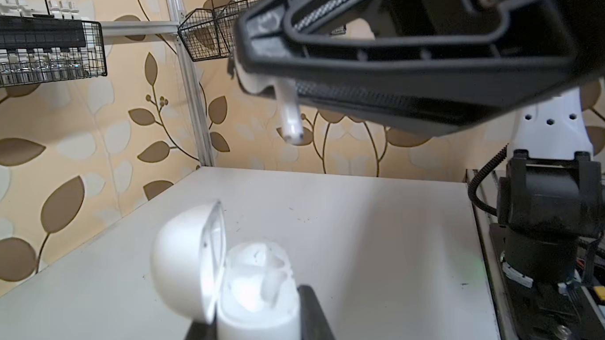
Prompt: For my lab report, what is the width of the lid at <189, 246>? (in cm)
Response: 2.0 cm.

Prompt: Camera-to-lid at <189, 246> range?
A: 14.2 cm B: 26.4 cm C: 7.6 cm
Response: C: 7.6 cm

